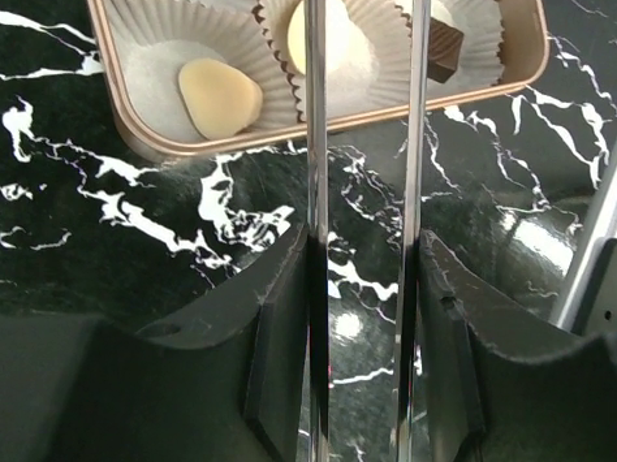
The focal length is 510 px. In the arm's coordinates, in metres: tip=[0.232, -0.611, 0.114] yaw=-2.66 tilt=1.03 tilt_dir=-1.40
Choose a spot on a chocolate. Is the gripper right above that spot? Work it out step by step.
Chocolate: at (443, 37)
Going straight down, the gripper lands at: (271, 235)
Offset right in the picture: about 0.078 m
Offset up in the picture: about 0.099 m
Picture right, in the arm's axes = (cos(yaw), sin(yaw)) = (cos(-2.66), sin(-2.66)) = (-0.886, -0.463)
Picture up, in the arm's axes = (-sin(yaw), cos(yaw)) = (0.463, -0.886)
Move = offset right * picture right + offset up * picture up = 0.078 * (-0.886, -0.463) + 0.099 * (0.463, -0.886) = (-0.023, -0.124) m
Target = tip + move = (0.232, -0.611) + (-0.023, -0.124) = (0.209, -0.735) m
Distance to move = sqrt((-0.023)^2 + (-0.124)^2) = 0.126 m
Lined up (within 0.02 m)? 0.126 >= 0.02, so no
